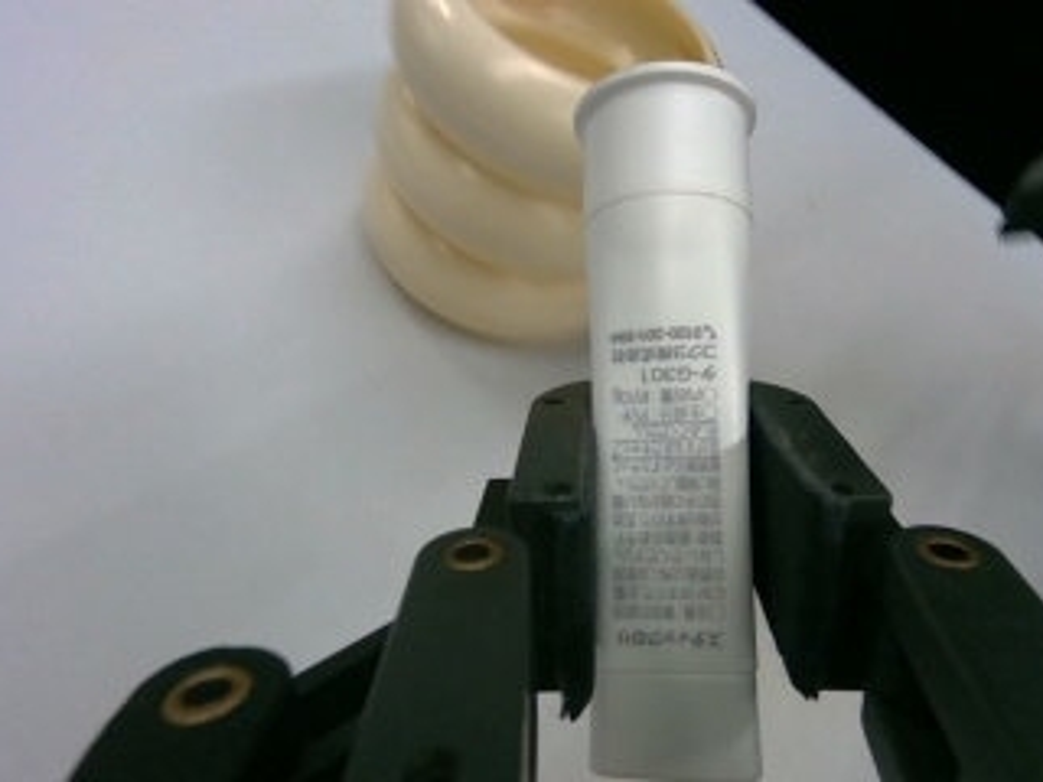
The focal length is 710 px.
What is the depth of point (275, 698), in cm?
5.6
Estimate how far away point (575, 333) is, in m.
0.27
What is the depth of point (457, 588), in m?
0.07
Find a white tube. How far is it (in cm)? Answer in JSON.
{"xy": [663, 118], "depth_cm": 9.7}
